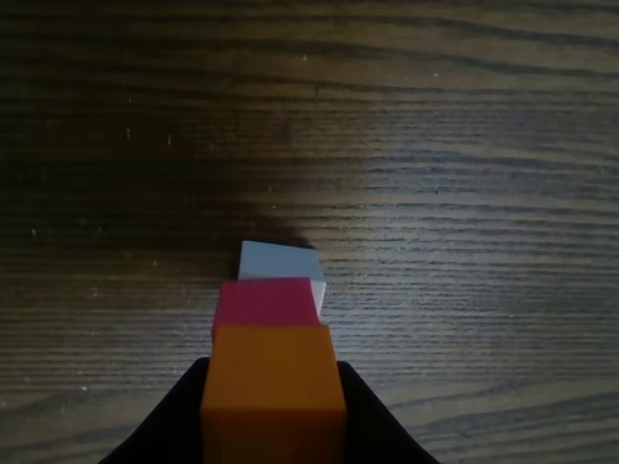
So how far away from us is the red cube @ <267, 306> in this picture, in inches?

4.3

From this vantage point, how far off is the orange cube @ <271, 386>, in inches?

3.1

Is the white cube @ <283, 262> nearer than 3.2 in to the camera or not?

no

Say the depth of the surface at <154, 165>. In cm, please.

13.2

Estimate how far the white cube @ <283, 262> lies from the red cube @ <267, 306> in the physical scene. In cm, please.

2.9

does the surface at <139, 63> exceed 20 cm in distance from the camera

no

